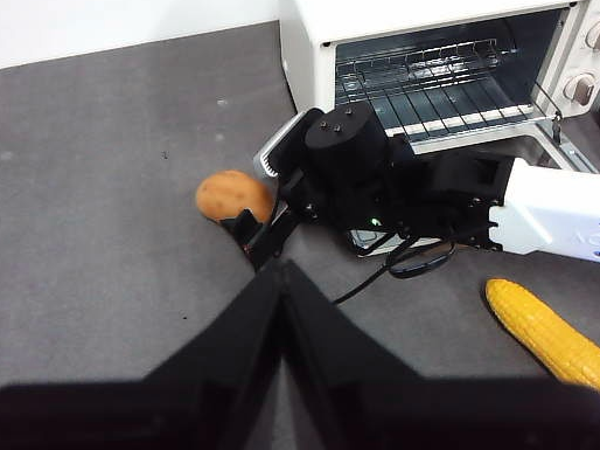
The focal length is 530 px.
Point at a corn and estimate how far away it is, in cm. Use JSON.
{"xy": [571, 355], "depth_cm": 45.9}
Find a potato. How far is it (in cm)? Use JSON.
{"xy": [229, 192], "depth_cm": 59.5}
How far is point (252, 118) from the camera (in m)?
0.750
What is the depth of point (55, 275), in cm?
59.0
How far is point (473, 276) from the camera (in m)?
0.562
